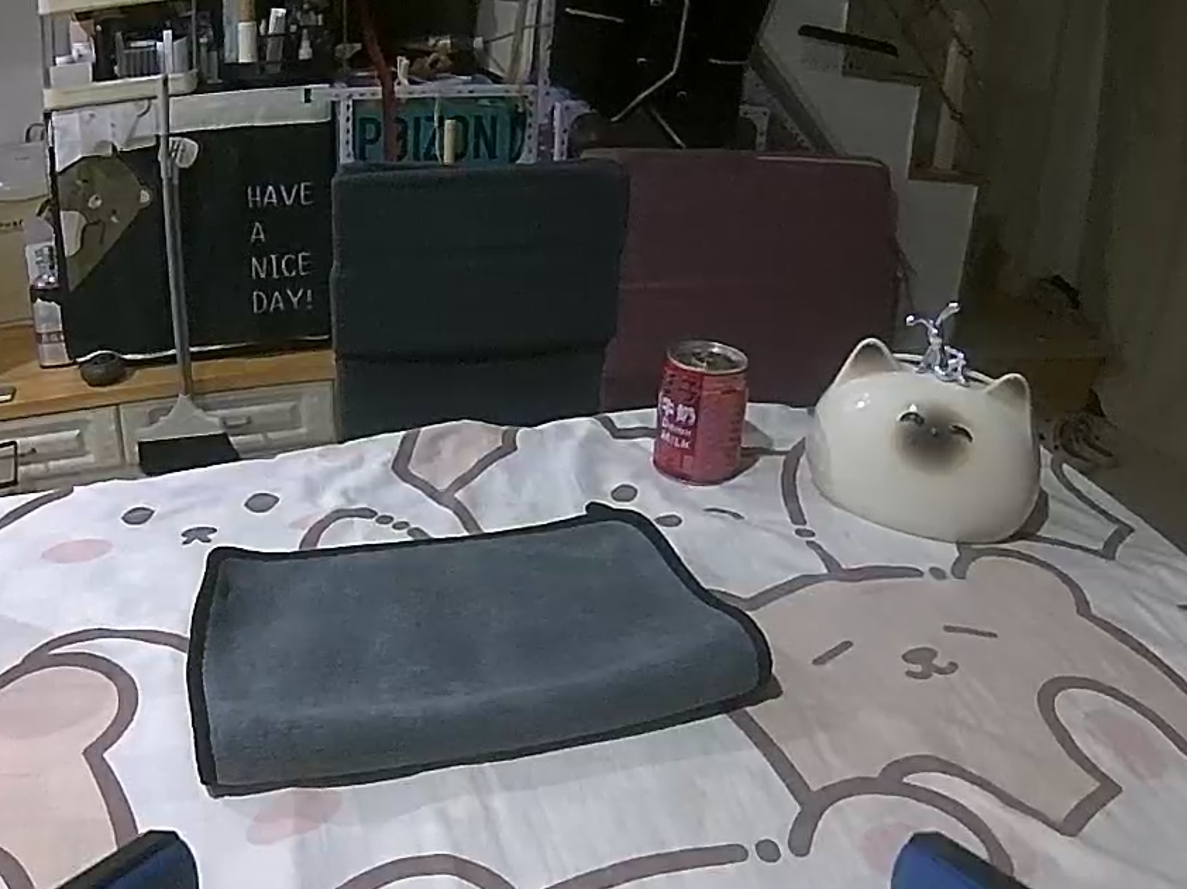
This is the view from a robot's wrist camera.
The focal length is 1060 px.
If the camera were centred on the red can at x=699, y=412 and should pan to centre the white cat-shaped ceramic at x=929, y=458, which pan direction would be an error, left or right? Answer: left
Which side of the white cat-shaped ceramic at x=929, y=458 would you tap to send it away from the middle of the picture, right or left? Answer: left
